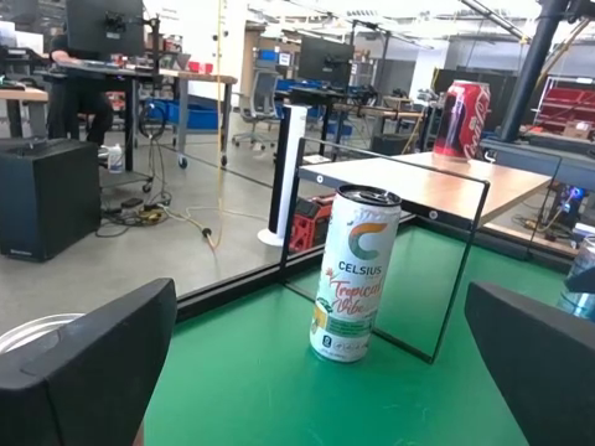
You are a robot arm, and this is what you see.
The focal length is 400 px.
the point at (565, 162) distance from lens (centimetres) = 63.6
depth reading for the point at (98, 288) (centimetres) = 184.7
greater camera distance (the point at (229, 301), the point at (310, 397)) = point at (229, 301)
sensor-to-point at (518, 188) distance (centimetres) = 50.0
the point at (154, 118) depth estimate (centimetres) = 339.8
range to the point at (570, 72) (centimetres) = 353.2
